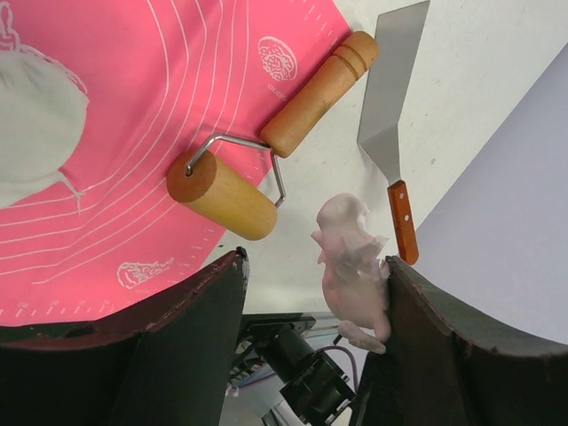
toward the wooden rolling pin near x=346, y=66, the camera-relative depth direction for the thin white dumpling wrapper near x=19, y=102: farther
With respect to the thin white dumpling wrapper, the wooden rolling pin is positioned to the right in the frame.
